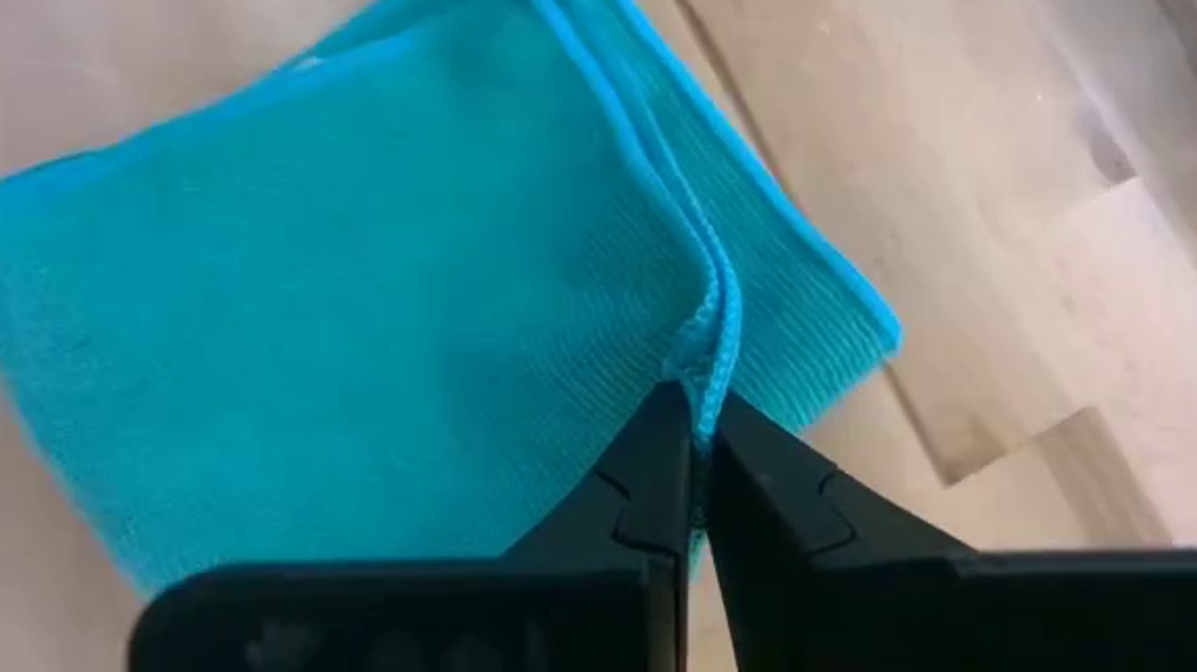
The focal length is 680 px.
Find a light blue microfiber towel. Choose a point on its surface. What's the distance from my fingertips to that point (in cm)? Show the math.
Where the fingertips would meet: pixel (708, 413), depth ≈ 10.9 cm
Light blue microfiber towel: pixel (350, 298), depth ≈ 15.2 cm
Ahead = object depth - fingertip depth = 15.2 - 10.9 = 4.3 cm
Right of the fingertips ≈ -7.7 cm
Down from the fingertips ≈ -1.8 cm
Straight-line distance = √(ahead² + right² + down²) = √(4.3² + (-7.7)² + (-1.8)²) = 9.0 cm
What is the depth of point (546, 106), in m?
0.16
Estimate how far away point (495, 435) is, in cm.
14.8
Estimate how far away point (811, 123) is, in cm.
17.2
